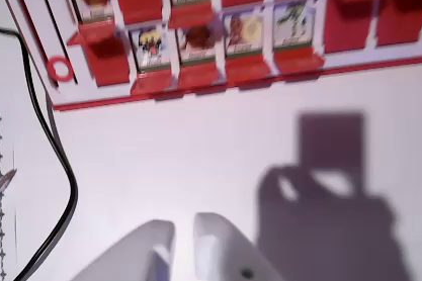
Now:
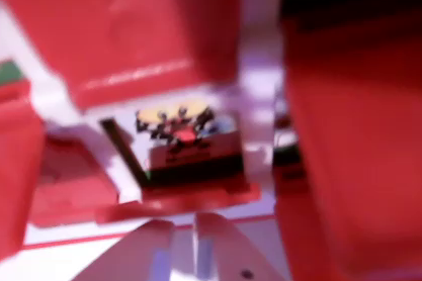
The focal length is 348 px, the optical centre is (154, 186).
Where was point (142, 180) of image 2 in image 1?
[137, 68]
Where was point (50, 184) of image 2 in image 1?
[108, 57]
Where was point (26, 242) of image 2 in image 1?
[88, 99]
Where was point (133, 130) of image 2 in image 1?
[136, 45]
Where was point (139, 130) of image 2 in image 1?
[138, 45]
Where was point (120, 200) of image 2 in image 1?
[128, 74]
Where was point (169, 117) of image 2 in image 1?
[147, 40]
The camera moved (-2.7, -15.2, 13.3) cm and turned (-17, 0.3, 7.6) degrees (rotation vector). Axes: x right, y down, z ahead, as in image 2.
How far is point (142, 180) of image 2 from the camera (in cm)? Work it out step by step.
In image 1: (137, 68)
Lens distortion: small
With the camera's turn undone = (137, 68) rotated by (17, -0.3, -7.6) degrees = (107, -60)
Parallax in y = -60 − 180 = -240 px
Pixels from centre = -60 − 186 = -246 px
Depth = (focal length × move down − pixels from centre × move ahead) / parallax = (348 × (-15.2) − (-246) × 13.3) / (-240) = (-5289.6 − (-3271.8)) / (-240) = -2017.8 / (-240) = 8.4 cm
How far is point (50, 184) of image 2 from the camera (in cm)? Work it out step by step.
In image 1: (108, 57)
Lens distortion: small
With the camera's turn undone = (108, 57) rotated by (17, -0.3, -7.6) degrees = (71, -70)
Parallax in y = -70 − 184 = -254 px
Pixels from centre = -70 − 186 = -256 px
Depth = (focal length × move down − pixels from centre × move ahead) / parallax = (348 × (-15.2) − (-256) × 13.3) / (-254) = (-5289.6 − (-3404.8)) / (-254) = -1884.8 / (-254) = 7.4 cm
